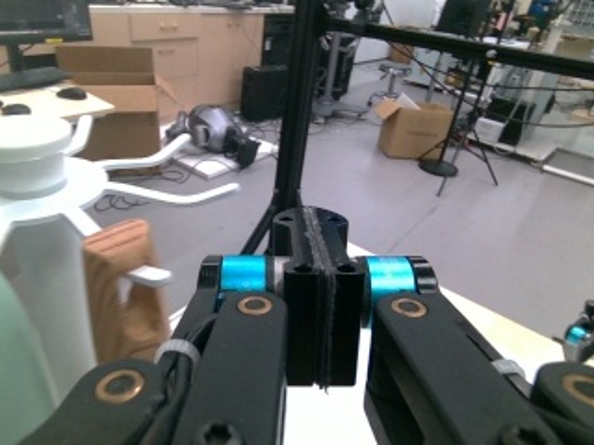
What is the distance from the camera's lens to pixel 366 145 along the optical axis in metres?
3.23

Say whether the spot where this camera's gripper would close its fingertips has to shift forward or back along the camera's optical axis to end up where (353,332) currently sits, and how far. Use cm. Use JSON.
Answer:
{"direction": "back", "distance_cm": 3.0}

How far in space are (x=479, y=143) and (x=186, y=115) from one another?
7.658 feet

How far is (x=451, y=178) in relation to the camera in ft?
9.40

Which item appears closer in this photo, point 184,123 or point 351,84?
point 184,123

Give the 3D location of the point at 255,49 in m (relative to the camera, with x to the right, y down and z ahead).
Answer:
(-0.356, -1.467, 3.377)

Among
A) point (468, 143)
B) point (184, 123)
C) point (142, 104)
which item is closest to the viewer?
point (142, 104)

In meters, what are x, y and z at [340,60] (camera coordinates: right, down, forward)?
(0.402, -1.521, 3.799)

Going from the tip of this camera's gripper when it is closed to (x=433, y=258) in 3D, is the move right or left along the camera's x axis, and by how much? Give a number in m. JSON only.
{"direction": "right", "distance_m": 0.652}

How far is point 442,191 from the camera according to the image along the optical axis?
8.752 feet

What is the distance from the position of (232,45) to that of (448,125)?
1.75m

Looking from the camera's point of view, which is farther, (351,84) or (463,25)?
(351,84)

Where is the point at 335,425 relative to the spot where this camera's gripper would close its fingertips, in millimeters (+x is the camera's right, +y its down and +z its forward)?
(46, 246, 391)

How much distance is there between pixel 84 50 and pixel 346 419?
2296 mm

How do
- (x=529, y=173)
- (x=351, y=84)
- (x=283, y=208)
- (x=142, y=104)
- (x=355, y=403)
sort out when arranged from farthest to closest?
(x=351, y=84)
(x=529, y=173)
(x=142, y=104)
(x=283, y=208)
(x=355, y=403)

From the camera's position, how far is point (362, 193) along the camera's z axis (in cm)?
249.3

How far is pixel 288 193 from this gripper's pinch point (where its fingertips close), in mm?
1515

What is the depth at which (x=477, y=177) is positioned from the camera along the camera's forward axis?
2945mm

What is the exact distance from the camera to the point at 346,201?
7.841 ft

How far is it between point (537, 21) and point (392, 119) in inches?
70.19

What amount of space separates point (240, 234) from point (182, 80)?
1533 millimetres

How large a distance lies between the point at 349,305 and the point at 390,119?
3071 mm

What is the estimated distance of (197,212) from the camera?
205.8cm

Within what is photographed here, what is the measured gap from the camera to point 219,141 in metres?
2.57

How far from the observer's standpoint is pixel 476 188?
9.100 ft

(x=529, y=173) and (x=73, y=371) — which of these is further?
(x=529, y=173)

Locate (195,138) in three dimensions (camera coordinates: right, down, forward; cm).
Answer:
(-65.2, -54.3, 254.9)
